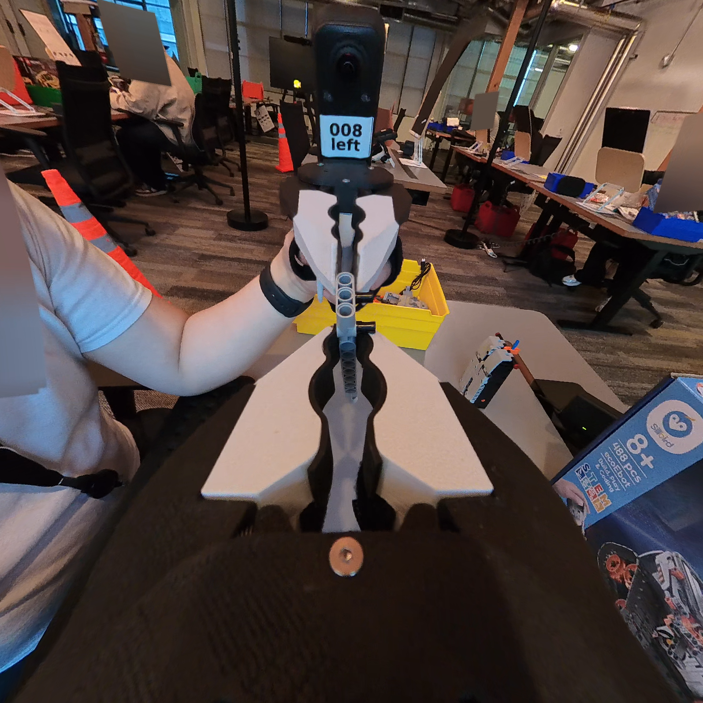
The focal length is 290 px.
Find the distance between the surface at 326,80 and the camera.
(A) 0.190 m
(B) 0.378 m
(A) 0.190 m
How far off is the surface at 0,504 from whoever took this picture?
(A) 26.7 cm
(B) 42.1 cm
(A) 26.7 cm
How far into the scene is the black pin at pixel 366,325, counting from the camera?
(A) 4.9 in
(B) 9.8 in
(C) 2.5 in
(A) 4.9 in
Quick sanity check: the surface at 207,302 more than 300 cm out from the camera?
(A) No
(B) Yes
(A) No
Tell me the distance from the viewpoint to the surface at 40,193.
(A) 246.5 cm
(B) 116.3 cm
(A) 246.5 cm
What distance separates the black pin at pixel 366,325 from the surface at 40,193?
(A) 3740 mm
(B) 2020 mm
(A) 3740 mm
